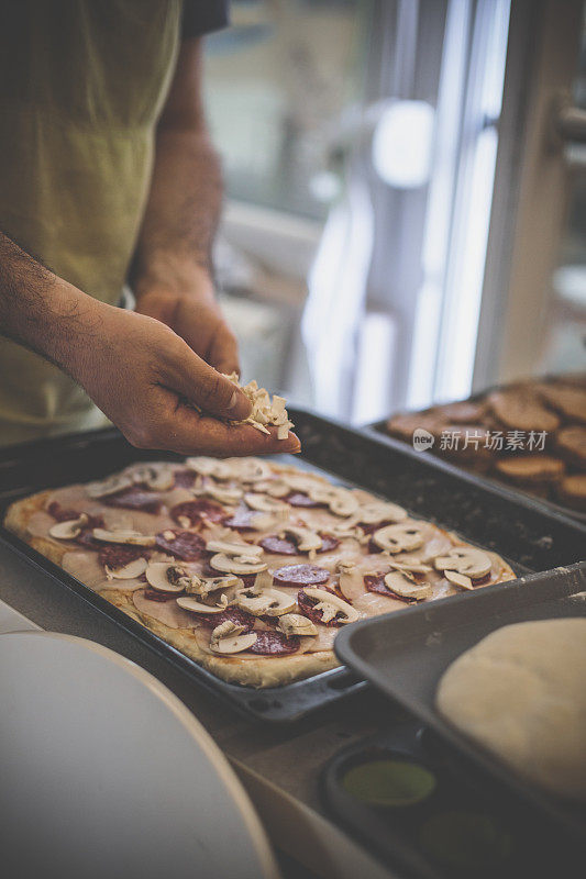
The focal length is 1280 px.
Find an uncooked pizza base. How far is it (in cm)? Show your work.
Pixel: (194, 638)
Endpoints: (9, 529), (510, 577)
Size in the image = √((510 - 9)² + (577 - 529)²) = 503 px
Physical size ≈ 32.2 cm
Depth = focal length · physical size / size in the image = 1280 · 32.2 / 503 = 81.9 cm
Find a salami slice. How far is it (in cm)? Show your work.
Pixel: (293, 547)
Endpoints: (261, 545), (339, 543)
Size in the image = √((339 - 261)² + (545 - 543)²) = 78 px
Physical size ≈ 5.5 cm
Depth = focal length · physical size / size in the image = 1280 · 5.5 / 78 = 90.3 cm
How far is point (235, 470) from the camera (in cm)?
102.9
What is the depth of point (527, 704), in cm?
65.7
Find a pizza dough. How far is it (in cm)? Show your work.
Pixel: (246, 558)
Endpoints: (4, 523), (510, 576)
Size in the image = √((510 - 4)² + (576 - 523)²) = 509 px
Physical size ≈ 35.1 cm
Depth = focal length · physical size / size in the image = 1280 · 35.1 / 509 = 88.3 cm
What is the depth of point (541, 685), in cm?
66.9
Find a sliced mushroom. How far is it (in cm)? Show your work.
Pixel: (123, 537)
Endpoints: (91, 533), (155, 541)
Size in the image = √((155 - 91)² + (541 - 533)²) = 64 px
Physical size ≈ 4.5 cm
Depth = focal length · physical size / size in the image = 1280 · 4.5 / 64 = 90.0 cm
